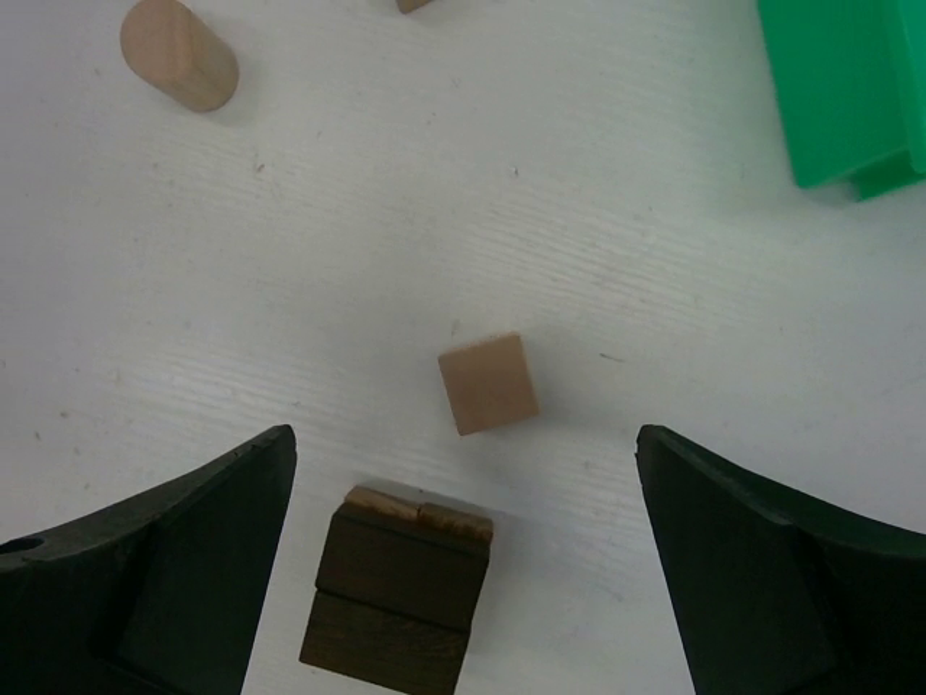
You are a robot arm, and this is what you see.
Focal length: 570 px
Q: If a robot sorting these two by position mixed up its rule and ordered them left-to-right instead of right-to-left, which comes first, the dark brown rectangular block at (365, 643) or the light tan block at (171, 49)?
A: The light tan block
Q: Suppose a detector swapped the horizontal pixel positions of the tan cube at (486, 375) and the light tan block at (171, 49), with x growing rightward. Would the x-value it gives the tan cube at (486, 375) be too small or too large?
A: Too small
